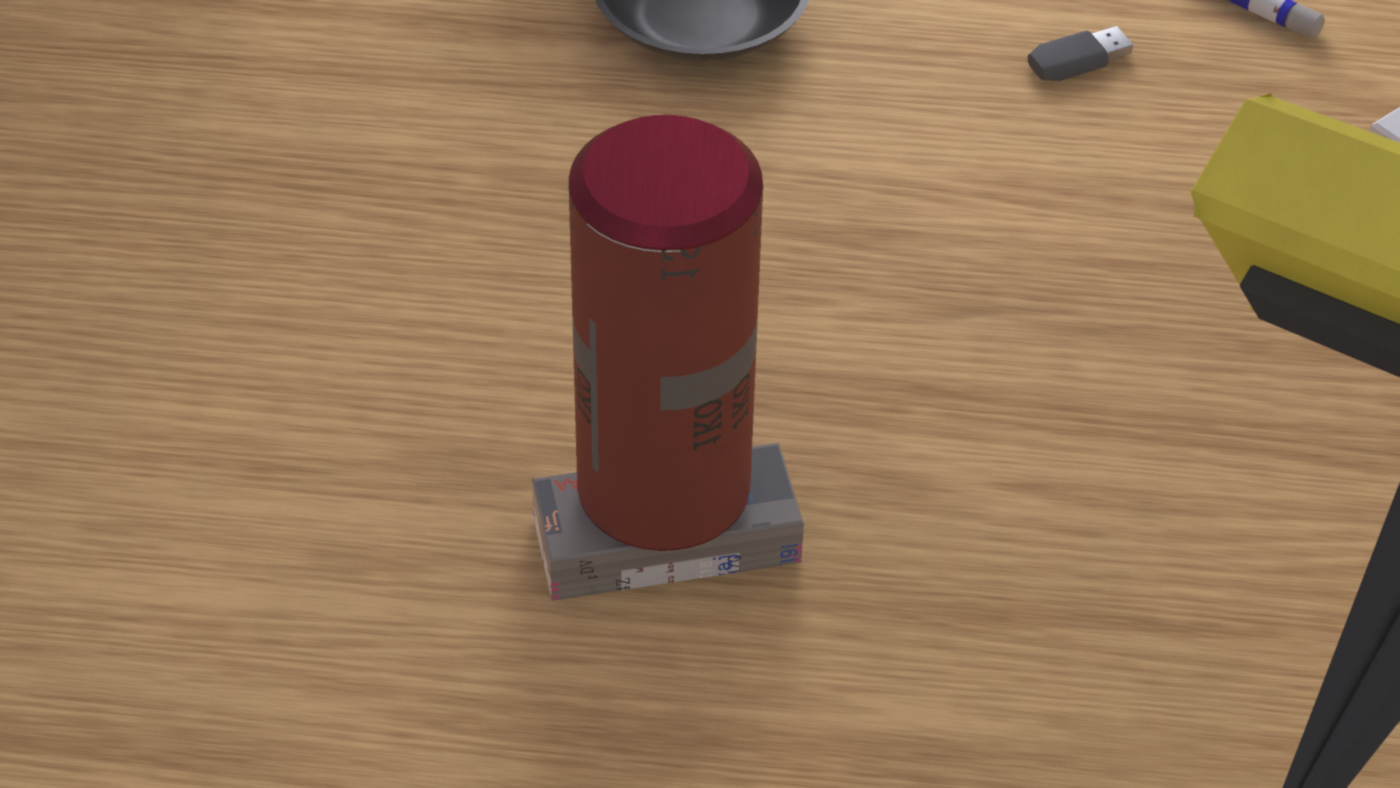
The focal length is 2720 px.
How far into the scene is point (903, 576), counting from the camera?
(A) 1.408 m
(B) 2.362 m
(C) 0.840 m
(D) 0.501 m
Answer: (C) 0.840 m
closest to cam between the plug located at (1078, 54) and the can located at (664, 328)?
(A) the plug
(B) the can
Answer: (B) the can
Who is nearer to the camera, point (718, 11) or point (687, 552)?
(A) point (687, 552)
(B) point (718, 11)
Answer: (A) point (687, 552)
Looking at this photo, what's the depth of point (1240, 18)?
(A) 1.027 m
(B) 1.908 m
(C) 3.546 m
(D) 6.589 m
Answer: (A) 1.027 m
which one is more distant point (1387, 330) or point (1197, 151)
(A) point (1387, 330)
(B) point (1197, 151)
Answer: (B) point (1197, 151)
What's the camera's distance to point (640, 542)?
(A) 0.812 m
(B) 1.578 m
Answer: (A) 0.812 m
